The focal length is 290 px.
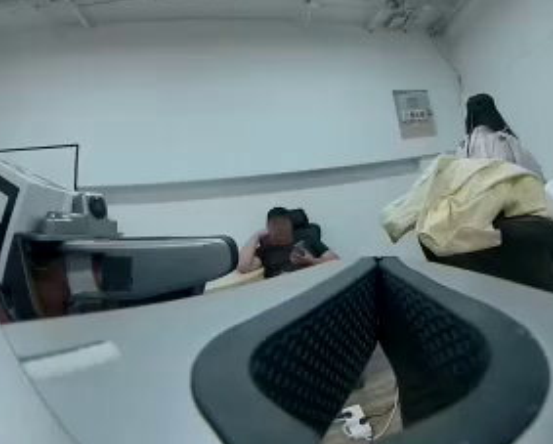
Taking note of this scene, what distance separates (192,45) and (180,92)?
0.511 m

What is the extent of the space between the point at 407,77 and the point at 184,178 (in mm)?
2508

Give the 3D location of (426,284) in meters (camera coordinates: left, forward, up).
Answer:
(-0.045, 0.089, -0.022)

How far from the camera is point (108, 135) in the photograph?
267.4 centimetres

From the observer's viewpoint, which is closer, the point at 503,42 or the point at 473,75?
the point at 503,42

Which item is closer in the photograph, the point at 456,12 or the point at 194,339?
the point at 194,339

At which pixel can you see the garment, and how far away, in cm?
(477,202), 47.4 cm

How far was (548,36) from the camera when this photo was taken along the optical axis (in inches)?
55.20

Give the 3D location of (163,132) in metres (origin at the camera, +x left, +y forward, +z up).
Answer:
(1.053, 2.682, 0.746)

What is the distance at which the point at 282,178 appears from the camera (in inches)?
108.69

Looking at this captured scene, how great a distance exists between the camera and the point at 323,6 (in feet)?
8.155

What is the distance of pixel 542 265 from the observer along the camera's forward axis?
422mm

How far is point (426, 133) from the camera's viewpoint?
276.2 centimetres

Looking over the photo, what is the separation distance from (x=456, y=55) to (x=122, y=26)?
381.2 centimetres

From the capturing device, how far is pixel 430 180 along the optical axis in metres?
0.567

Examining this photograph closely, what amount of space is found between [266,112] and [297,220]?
3.407 ft

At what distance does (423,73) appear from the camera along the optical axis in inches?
108.13
